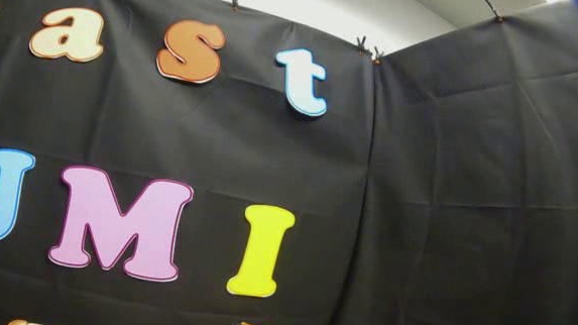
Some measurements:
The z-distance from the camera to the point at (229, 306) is eighty-six centimetres.
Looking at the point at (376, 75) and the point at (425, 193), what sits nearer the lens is the point at (425, 193).
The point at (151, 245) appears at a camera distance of seventy-nine centimetres.
